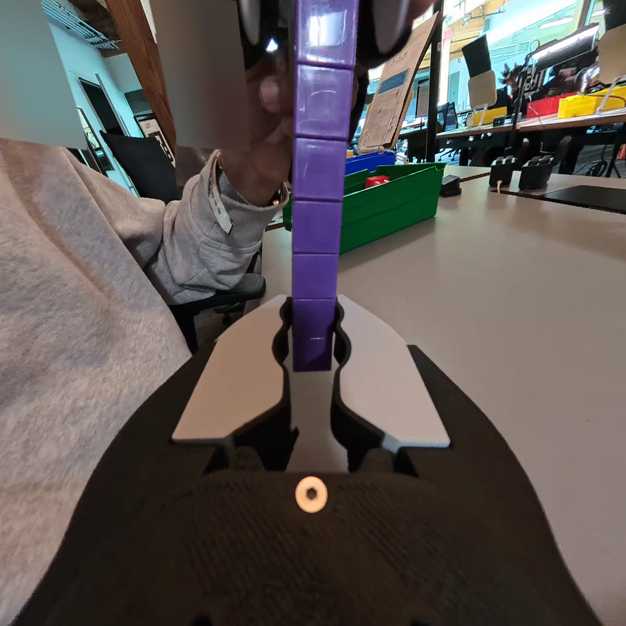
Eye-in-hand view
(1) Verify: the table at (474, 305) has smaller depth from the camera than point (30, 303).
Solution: No
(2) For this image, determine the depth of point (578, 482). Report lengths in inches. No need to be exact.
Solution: 6 in
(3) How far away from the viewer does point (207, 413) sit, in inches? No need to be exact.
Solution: 3 in
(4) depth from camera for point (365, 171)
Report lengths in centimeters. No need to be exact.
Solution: 66 cm
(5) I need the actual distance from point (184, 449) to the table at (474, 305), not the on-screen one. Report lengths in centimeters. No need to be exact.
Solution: 32 cm
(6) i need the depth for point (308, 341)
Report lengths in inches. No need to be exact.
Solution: 5 in
